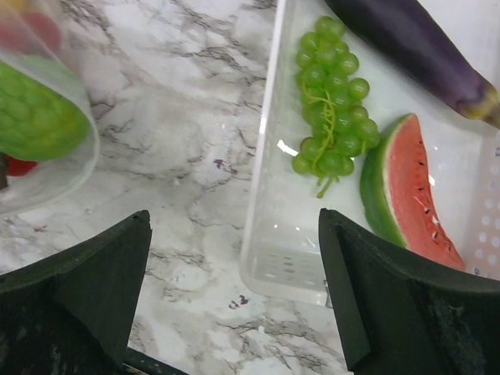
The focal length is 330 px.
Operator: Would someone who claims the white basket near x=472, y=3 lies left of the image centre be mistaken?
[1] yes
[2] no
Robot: 1
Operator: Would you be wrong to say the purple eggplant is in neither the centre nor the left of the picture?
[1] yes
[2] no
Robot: 2
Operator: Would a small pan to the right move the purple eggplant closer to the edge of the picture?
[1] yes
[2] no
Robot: 2
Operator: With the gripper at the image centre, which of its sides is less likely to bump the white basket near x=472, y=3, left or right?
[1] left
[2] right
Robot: 1
